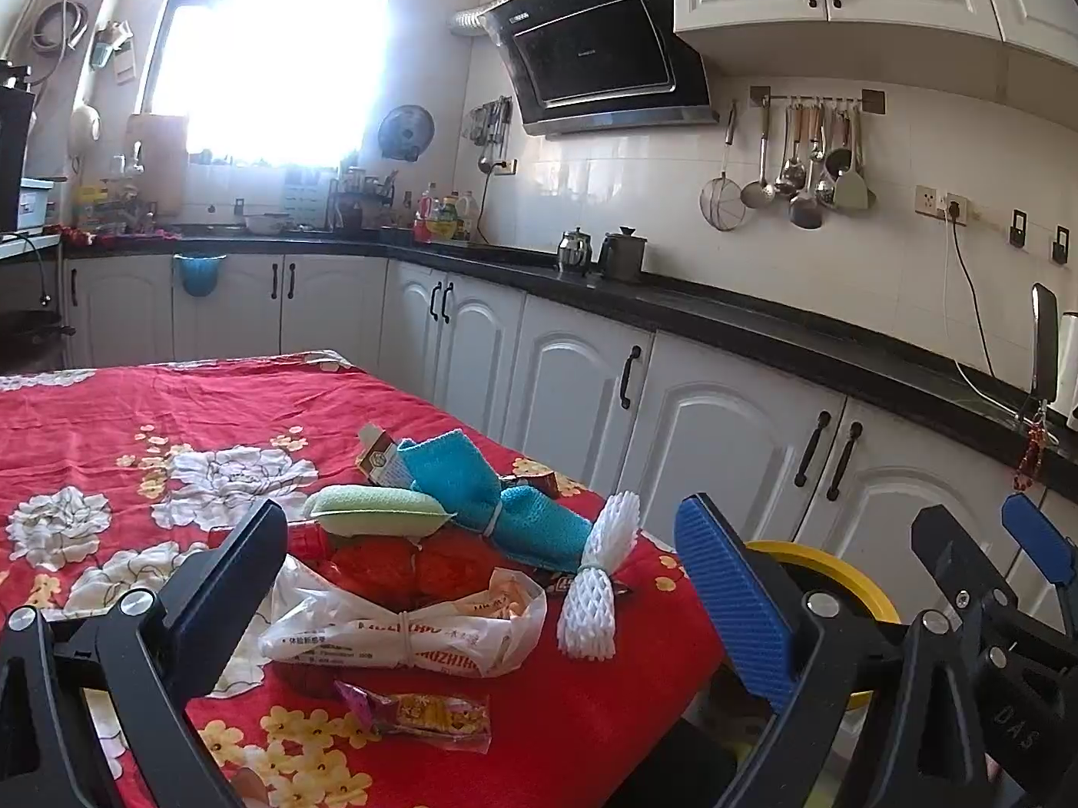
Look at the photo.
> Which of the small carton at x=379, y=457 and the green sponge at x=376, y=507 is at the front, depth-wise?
The green sponge, I think.
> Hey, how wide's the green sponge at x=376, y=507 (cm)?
3.1cm, roughly.
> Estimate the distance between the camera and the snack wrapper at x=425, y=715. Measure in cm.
20.1cm, roughly.
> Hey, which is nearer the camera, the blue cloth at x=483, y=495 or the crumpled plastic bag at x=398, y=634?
The crumpled plastic bag, it seems.
